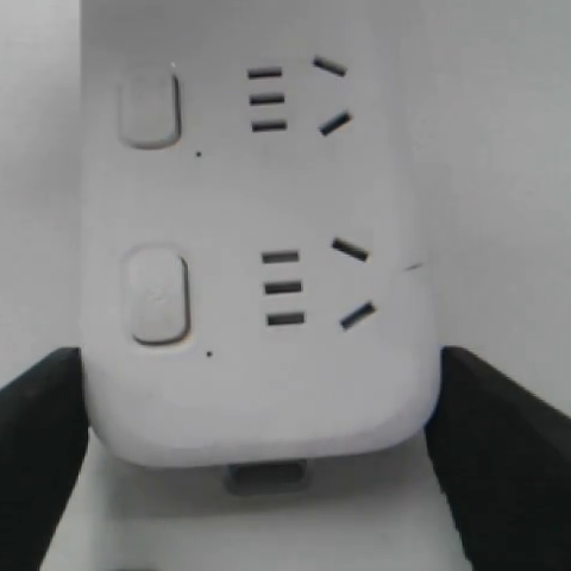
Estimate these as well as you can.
Determine whether the strip @ 259,358 is within 0.033 metres of the end-effector fingertips. True or false? -> true
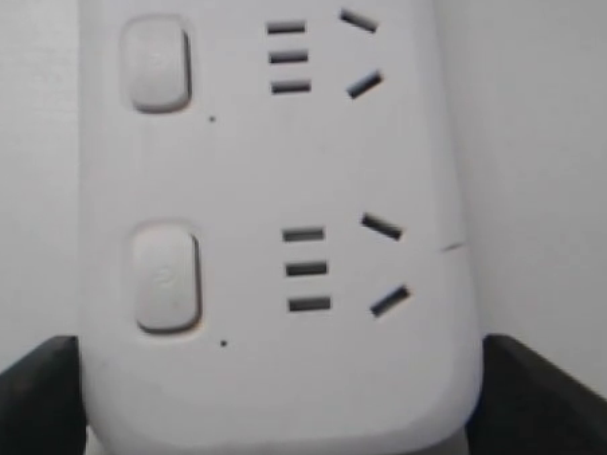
Determine whether the power strip @ 279,185 is within 0.098 metres of the end-effector fingertips. True or false? -> true
